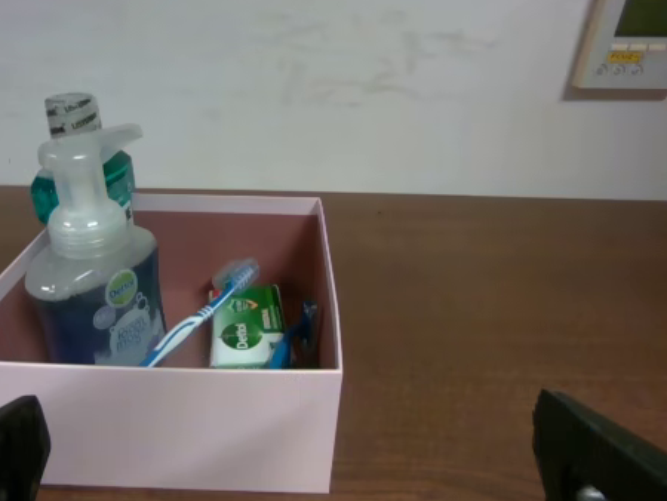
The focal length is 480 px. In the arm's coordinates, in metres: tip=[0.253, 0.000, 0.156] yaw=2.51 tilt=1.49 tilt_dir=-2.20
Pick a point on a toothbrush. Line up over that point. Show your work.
Toothbrush: at (237, 276)
Going straight down, the gripper lands: below the image
Gap right in the image ≈ -0.031 m
Gap up in the image ≈ 0.250 m
Image right, in the arm's axes = (cos(yaw), sin(yaw)) = (cos(2.51), sin(2.51)) = (-0.807, 0.590)
Image up, in the arm's axes = (-sin(yaw), cos(yaw)) = (-0.590, -0.807)
Move = gap right × image right + gap up × image up = -0.031 × (-0.807, 0.590) + 0.250 × (-0.590, -0.807) = (-0.122, -0.220) m
Goal = tip + move = (0.253, 0.000) + (-0.122, -0.220) = (0.131, -0.220) m
Distance to move = √((-0.122)² + (-0.220)²) = 0.252 m
Lined up before the move (within 0.02 m)? 0.252 ≥ 0.02, so no
